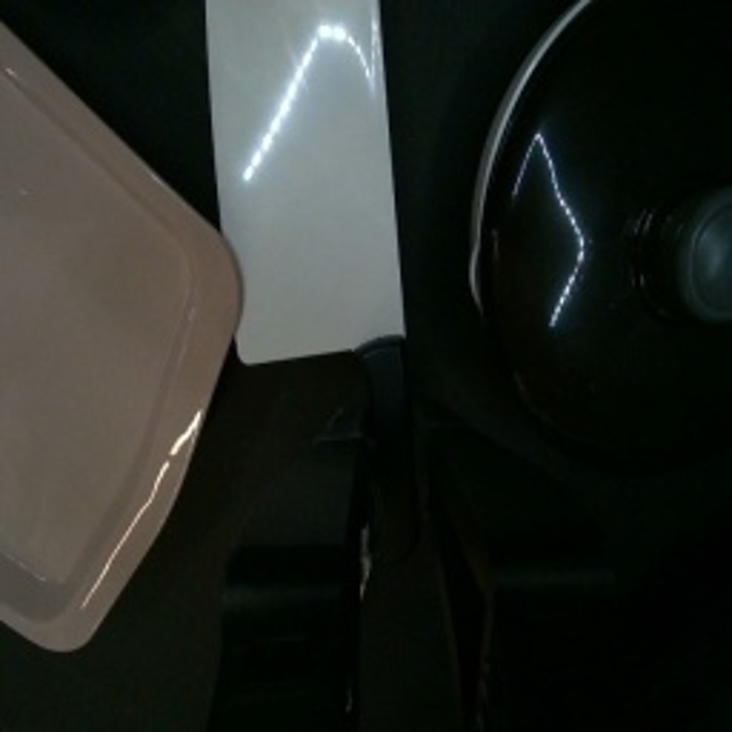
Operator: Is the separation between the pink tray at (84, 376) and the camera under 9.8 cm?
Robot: no
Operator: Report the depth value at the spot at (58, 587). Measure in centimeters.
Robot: 20.1 cm
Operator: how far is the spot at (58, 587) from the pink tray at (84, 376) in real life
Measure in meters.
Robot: 0.077 m
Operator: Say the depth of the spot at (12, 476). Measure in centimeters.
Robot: 19.6 cm
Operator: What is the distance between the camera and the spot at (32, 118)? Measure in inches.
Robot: 6.4 in
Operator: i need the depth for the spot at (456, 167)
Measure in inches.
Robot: 6.6 in
